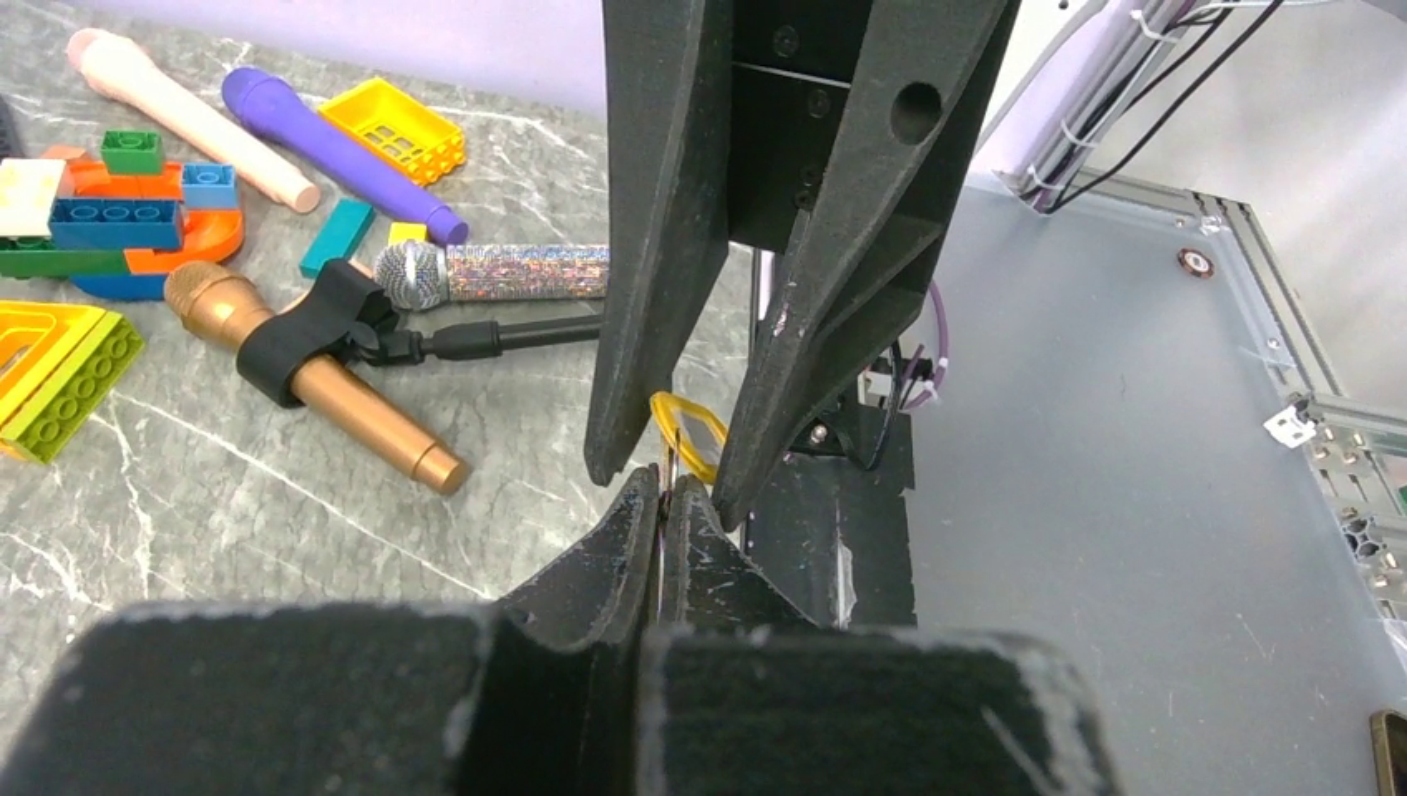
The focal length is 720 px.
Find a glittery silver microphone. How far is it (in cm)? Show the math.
Location: (427, 274)
Edges: (491, 246), (491, 300)
Apparent span = 300 − 246 = 54 px
Real span ≈ 3.9 cm
Depth = focal length × real span / apparent span = 720 × 3.9 / 54 = 52.0 cm
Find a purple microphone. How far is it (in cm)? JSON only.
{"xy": [266, 106], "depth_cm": 56.2}
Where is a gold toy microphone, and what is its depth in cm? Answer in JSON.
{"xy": [218, 305], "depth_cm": 45.4}
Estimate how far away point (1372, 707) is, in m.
0.50
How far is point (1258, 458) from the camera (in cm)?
61.2
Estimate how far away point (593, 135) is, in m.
0.68
